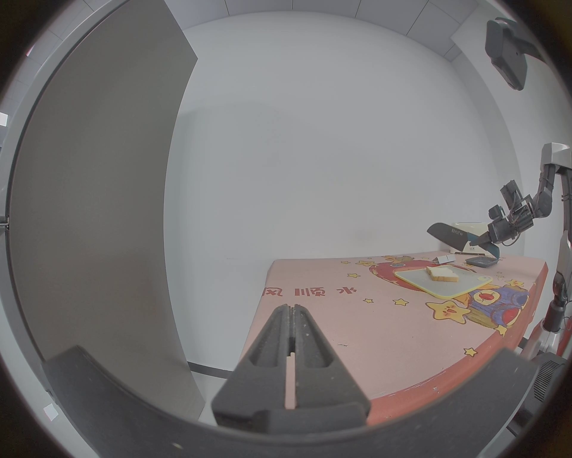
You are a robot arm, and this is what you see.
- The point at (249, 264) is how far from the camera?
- 64.9 cm.
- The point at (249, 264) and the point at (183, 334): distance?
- 60.0 cm.
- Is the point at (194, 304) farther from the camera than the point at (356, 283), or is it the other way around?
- The point at (194, 304).
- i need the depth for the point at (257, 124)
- 63.7 cm.
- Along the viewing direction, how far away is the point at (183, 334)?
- 65.9 cm.
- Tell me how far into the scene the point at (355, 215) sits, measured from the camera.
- 64.4 cm.
